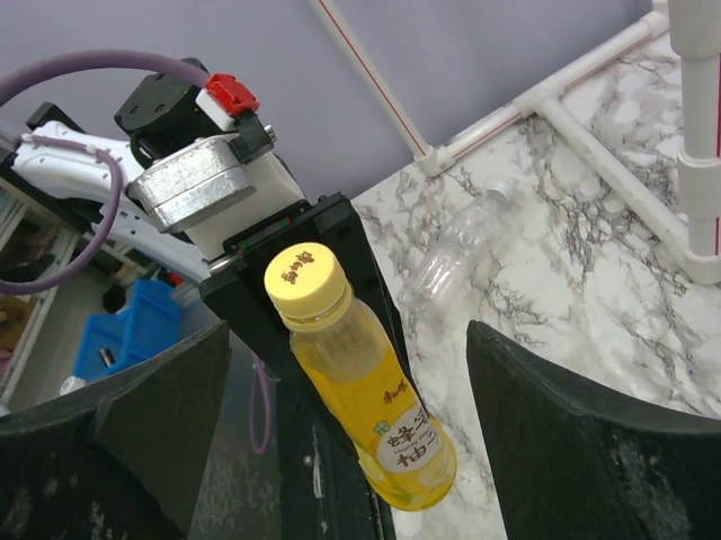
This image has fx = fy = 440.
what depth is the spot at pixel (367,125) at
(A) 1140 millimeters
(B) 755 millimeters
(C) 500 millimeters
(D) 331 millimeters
B
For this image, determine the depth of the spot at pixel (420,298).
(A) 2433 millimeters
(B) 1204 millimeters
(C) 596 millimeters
C
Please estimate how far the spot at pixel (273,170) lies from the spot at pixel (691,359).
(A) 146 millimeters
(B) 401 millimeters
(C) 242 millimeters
B
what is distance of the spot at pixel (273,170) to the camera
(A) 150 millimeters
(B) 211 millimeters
B
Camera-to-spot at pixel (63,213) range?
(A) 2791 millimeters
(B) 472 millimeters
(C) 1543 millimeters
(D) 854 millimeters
B
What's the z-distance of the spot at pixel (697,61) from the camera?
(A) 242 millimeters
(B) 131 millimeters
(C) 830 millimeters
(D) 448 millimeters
A
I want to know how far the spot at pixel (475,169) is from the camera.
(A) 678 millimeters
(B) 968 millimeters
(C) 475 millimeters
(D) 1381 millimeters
A
